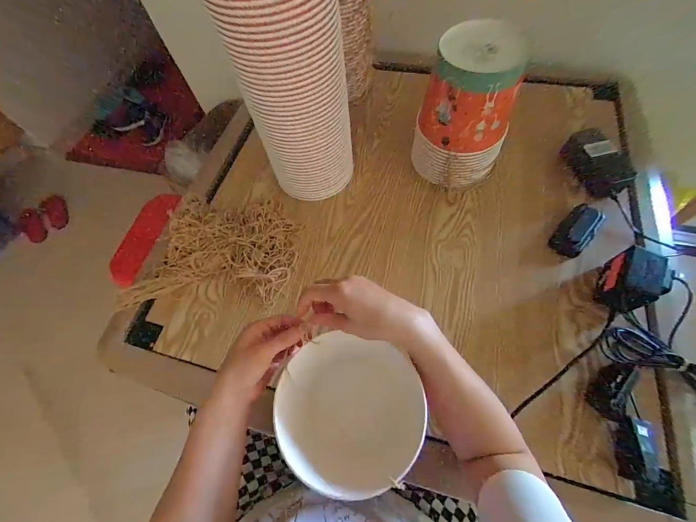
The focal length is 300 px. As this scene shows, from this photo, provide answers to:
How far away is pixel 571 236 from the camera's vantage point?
1.666 ft

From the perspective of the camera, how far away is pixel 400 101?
73.0 cm

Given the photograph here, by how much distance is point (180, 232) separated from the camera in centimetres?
54.3

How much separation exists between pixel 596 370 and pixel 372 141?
22.58 inches

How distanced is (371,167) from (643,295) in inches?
19.71

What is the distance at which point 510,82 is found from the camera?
415 mm

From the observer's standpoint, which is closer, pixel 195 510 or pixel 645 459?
pixel 195 510

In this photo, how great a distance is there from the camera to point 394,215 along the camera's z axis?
57.3 centimetres

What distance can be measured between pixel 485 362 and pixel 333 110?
1.560ft

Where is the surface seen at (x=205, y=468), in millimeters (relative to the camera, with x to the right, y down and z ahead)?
(-150, 219, 312)

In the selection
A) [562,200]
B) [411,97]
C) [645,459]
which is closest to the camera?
[645,459]

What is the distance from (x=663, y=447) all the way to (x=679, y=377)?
0.332ft

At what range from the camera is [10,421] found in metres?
0.506

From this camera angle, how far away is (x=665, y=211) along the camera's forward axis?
1.758 ft

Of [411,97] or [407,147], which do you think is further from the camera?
[411,97]

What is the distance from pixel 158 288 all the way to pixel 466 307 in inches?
21.25

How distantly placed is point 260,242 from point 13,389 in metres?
0.489

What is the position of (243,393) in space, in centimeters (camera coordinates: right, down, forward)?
(-11.4, 14.5, 32.4)

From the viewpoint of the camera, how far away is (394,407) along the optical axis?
0.417 meters

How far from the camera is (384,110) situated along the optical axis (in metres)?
0.718

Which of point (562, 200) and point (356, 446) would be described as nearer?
point (356, 446)

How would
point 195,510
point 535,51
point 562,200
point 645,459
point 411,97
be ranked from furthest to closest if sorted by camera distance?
1. point 535,51
2. point 411,97
3. point 562,200
4. point 645,459
5. point 195,510

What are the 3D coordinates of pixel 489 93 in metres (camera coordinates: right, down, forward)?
(0.207, -0.245, 0.431)
